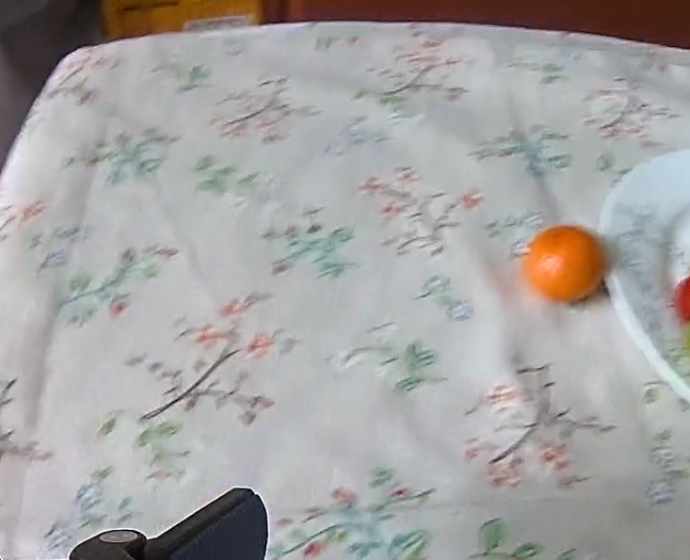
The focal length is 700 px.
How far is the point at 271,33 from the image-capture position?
1.314 ft

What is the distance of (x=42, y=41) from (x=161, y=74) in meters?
0.20

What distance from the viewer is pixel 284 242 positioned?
300 millimetres

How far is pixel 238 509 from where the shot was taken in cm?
13.2

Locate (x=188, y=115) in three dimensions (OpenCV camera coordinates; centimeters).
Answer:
(-8.4, -8.6, 35.7)

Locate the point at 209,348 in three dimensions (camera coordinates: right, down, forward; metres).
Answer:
(-0.051, 0.025, 0.261)

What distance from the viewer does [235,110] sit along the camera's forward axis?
1.189ft

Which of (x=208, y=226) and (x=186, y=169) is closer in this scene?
(x=208, y=226)

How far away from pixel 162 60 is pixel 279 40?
0.227ft

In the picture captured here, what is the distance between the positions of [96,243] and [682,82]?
14.36 inches

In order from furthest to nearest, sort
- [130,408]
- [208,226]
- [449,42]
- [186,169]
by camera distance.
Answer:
1. [449,42]
2. [186,169]
3. [208,226]
4. [130,408]

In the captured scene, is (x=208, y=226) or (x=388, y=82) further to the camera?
(x=388, y=82)

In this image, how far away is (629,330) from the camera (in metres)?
0.27

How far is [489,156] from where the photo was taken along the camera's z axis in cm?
34.1

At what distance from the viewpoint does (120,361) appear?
10.01 inches

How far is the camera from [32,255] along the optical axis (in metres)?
0.29

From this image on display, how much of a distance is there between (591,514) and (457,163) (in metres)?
0.18

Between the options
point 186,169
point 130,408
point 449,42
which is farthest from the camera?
point 449,42

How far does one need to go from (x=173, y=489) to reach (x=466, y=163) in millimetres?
206

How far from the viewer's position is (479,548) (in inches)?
8.26

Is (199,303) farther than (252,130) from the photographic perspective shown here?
No

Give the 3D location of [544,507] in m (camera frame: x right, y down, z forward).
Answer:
(0.065, 0.076, 0.220)

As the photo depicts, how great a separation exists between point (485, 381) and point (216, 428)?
99 mm
